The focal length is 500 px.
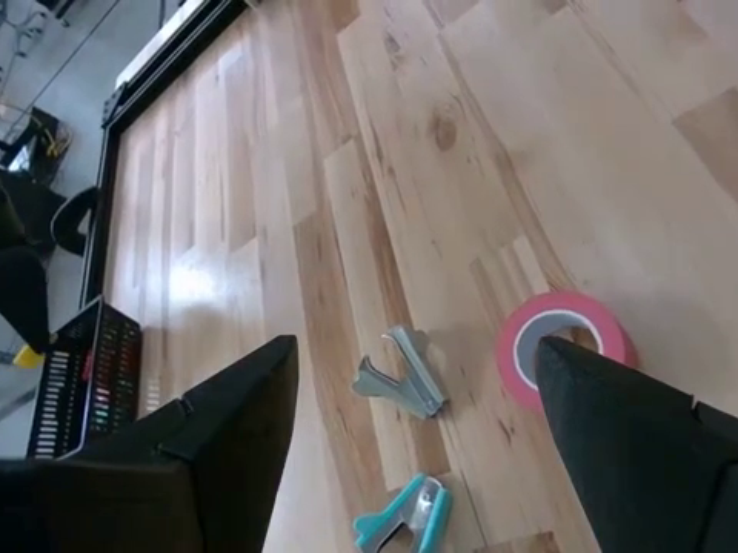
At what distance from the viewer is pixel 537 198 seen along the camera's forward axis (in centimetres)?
30.1

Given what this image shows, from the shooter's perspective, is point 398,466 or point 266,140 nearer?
point 398,466

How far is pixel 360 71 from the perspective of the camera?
0.46 meters

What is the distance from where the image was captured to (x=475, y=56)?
37.5 cm

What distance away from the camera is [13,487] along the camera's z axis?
1.37 inches

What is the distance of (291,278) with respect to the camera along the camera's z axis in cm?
41.3

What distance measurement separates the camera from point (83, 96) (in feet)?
13.33

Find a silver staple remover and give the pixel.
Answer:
(415, 394)

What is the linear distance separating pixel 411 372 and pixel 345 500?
0.09 metres

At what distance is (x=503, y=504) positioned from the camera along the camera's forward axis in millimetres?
252

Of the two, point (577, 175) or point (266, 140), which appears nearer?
point (577, 175)

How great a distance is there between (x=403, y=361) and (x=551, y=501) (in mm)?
117

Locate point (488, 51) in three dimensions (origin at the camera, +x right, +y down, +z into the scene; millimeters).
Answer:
(88, -167, 369)

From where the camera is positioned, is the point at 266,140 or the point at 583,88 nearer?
the point at 583,88

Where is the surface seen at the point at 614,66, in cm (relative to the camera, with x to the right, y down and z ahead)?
(14.9, -12.8, 30.1)

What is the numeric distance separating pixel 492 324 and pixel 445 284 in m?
0.04

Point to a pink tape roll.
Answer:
[563,338]

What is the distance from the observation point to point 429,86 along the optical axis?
394 millimetres

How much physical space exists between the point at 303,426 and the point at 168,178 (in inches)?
16.01
